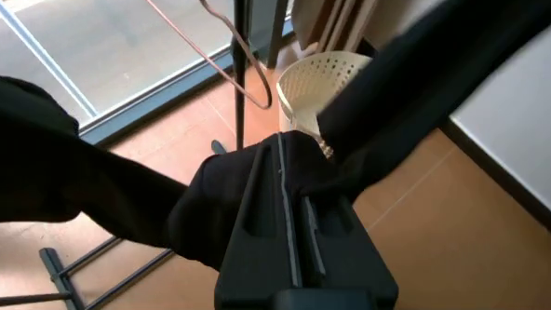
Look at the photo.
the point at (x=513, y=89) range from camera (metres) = 1.05
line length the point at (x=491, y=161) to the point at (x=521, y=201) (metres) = 0.20
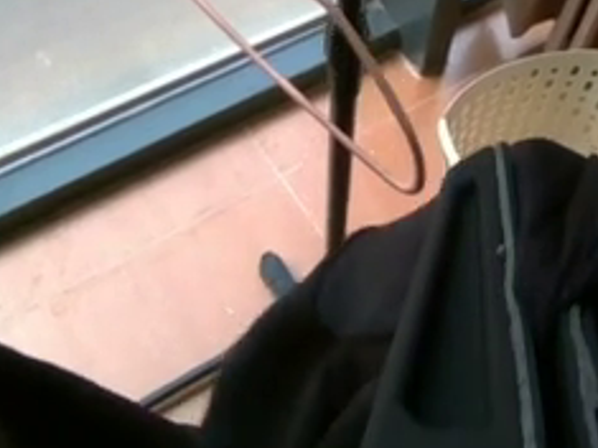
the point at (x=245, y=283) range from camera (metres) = 1.37
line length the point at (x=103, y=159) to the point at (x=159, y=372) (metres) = 0.38
